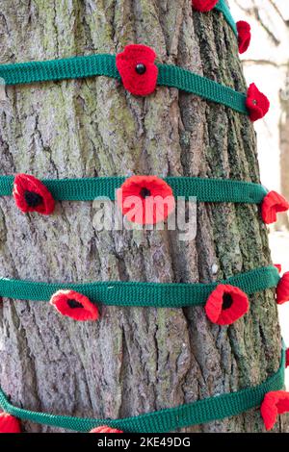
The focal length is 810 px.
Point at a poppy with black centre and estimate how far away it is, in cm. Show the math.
Pixel: (74, 305)
Edge pixels: (52, 296), (98, 315)
Span in pixels = √((98 - 52)² + (315 - 296)²) = 50 px
Real span ≈ 7.2 cm
Distance from the camera = focal length · real span / span in pixels = 810 · 7.2 / 50 = 116.6 cm
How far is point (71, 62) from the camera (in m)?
1.174
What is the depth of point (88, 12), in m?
1.185
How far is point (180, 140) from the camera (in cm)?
120.3
